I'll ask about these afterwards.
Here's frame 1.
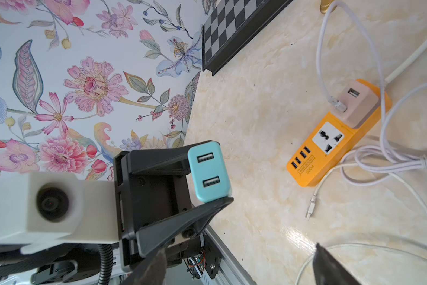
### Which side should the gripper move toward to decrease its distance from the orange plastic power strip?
right

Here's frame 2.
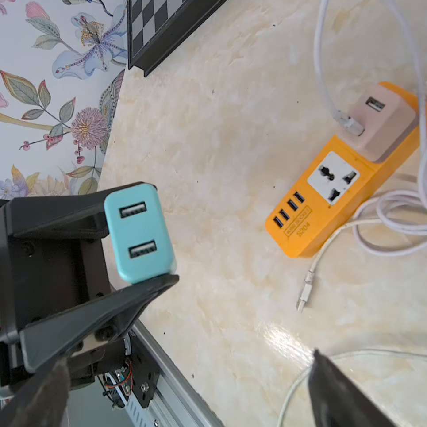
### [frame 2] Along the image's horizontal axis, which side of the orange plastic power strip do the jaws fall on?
left

